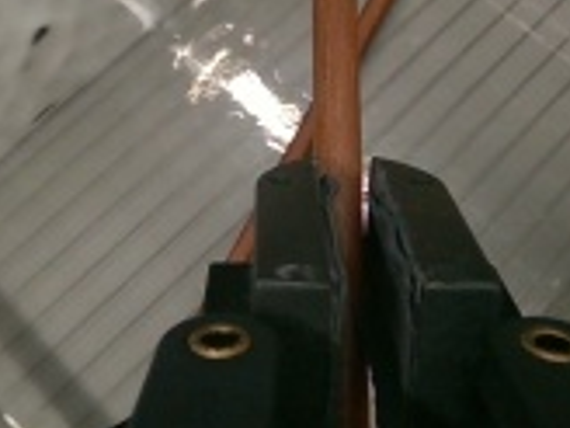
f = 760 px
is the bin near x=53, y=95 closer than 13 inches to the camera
yes
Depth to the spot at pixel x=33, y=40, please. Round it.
about 8 inches
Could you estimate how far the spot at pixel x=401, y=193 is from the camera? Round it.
about 4 inches
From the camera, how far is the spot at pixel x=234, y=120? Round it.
about 9 inches
